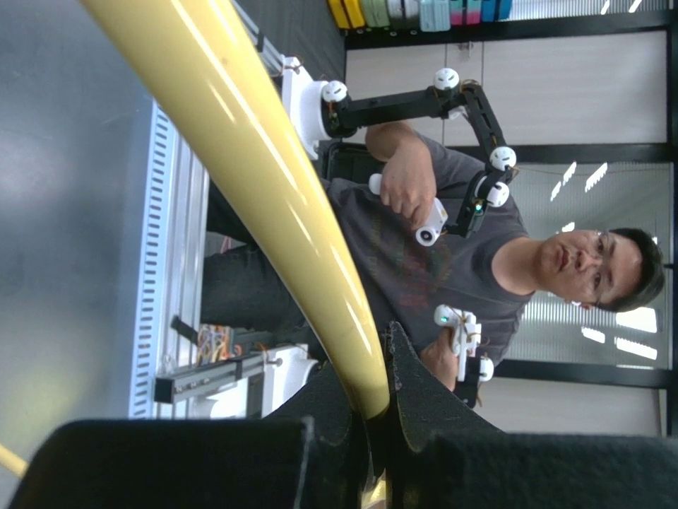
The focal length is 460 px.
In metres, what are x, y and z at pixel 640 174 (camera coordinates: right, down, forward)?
(2.331, -0.615, 3.332)

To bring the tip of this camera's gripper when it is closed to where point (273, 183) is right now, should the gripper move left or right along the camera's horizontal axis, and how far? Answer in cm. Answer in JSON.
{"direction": "left", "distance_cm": 2.0}

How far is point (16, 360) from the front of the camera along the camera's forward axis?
16.51 inches

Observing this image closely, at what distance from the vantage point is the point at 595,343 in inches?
125.24

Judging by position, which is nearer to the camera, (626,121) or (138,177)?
(138,177)

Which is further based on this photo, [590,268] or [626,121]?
[626,121]

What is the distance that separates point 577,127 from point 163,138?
3645 millimetres

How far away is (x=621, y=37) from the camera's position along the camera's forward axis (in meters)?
3.389

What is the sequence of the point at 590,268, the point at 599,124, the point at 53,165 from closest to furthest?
the point at 53,165 < the point at 590,268 < the point at 599,124

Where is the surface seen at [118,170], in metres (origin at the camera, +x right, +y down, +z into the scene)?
(-0.240, -0.092, 0.523)

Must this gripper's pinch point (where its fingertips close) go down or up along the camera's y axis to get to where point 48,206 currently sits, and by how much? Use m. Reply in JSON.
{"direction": "up", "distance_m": 0.064}

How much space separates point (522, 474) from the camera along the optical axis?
31 mm

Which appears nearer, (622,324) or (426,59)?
(622,324)

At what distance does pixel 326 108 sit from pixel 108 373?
587 millimetres

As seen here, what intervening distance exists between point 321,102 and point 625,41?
365.0 cm

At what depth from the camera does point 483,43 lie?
3.681 meters

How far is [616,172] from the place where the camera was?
338.8 centimetres

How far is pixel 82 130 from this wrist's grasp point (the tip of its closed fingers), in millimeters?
446

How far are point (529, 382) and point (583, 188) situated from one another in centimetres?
157.7

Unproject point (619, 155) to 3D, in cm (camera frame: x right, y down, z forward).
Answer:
(216.3, -76.3, 335.1)

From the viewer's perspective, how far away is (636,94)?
3.337 m

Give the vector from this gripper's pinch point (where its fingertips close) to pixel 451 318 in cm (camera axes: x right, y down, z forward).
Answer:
(17.8, 8.7, 60.9)

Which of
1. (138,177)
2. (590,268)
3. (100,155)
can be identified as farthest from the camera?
(590,268)

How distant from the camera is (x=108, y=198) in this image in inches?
20.16

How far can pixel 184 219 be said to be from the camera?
2.092 ft

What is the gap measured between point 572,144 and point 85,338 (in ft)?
12.325

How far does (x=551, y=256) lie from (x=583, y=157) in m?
3.096
